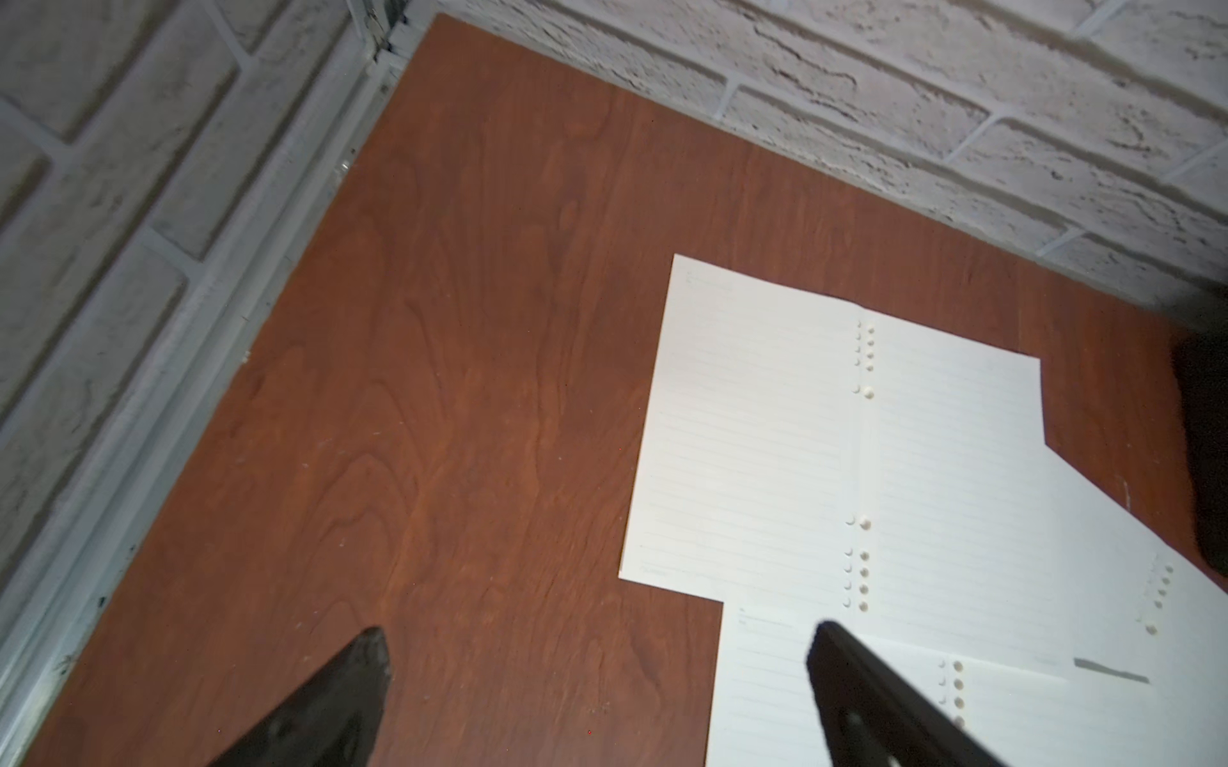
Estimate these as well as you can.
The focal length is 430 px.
Query: If you were aiming the camera, would you swing it left or right to put the notebook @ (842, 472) dead centre?
Result: Right.
Query: After the wrist spins the camera 180 degrees about its viewing axis, where does the notebook appear, left or right?
Result: Left.
